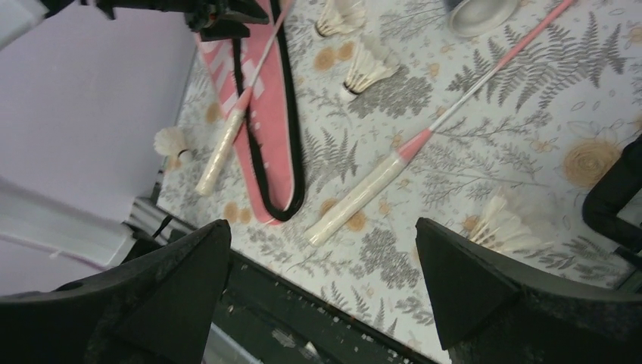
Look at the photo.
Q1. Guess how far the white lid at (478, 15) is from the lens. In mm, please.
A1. 368 mm.

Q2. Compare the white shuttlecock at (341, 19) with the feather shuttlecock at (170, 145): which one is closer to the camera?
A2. The white shuttlecock.

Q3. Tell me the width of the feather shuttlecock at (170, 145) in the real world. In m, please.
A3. 0.059 m.

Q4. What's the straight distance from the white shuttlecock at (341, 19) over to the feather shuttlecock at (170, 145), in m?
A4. 0.428 m.

